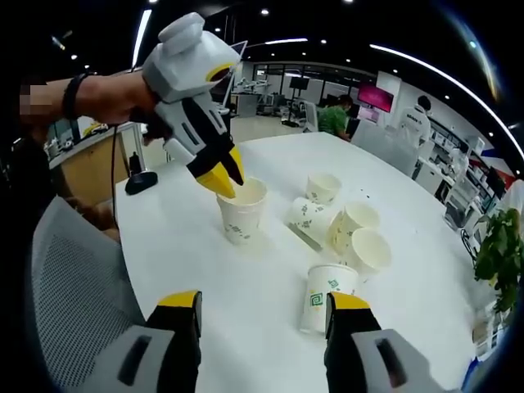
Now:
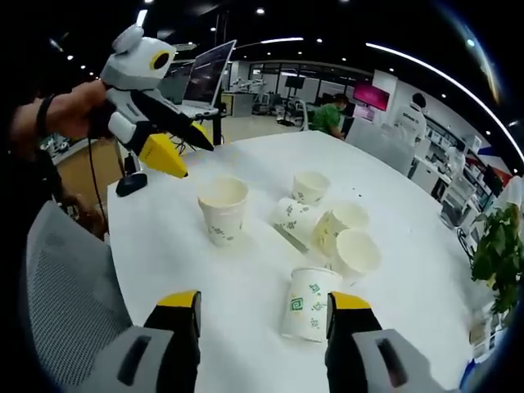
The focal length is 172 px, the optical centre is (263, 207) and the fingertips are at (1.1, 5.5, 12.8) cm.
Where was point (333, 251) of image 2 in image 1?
[347, 249]
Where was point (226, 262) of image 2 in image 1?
[244, 260]
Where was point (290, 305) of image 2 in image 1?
[309, 301]
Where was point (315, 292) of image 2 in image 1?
[334, 287]
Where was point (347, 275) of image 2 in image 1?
[362, 272]
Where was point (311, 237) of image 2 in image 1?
[326, 236]
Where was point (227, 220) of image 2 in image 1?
[245, 219]
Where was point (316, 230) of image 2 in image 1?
[331, 229]
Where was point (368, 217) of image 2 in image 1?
[378, 217]
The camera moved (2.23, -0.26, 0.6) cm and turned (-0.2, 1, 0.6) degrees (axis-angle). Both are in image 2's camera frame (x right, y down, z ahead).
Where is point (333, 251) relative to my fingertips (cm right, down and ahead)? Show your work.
In image 1: (347, 249)
Lens distortion: too large to triangulate
Depth ≈ 20.7 cm
Right of the camera ≈ 9.2 cm
Down from the camera ≈ 5.8 cm
From the fingertips = (right, down, depth) - fingertips = (9.2, 5.8, 20.7) - (1.1, 5.5, 12.8) = (8.1, 0.3, 7.9) cm
If I closed now, would that point be between the fingertips? no
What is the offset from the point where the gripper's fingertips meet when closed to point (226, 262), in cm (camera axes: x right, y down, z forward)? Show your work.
In image 1: (244, 260)
Lens distortion: small
With the camera's turn undone = (244, 260) rotated by (0.2, -1, -0.6) degrees = (242, 260)
Disparity in x = 242 - 226 = 16 px
Pixels from centre = 242 - 263 = -21 px
Depth = (focal length * move right - pixels from centre * move ahead) / disparity = (172 * 2.23 - (-21) * 0.6) / 16 = (383.56 - (-12.6)) / 16 = 396.16 / 16 = 24.8 cm
Right of the camera ≈ -5.6 cm
Down from the camera ≈ 8.3 cm
From the fingertips = (right, down, depth) - fingertips = (-5.6, 8.3, 24.8) - (1.1, 5.5, 12.8) = (-6.7, 2.8, 12.0) cm
If I closed now, would that point be between the fingertips? no
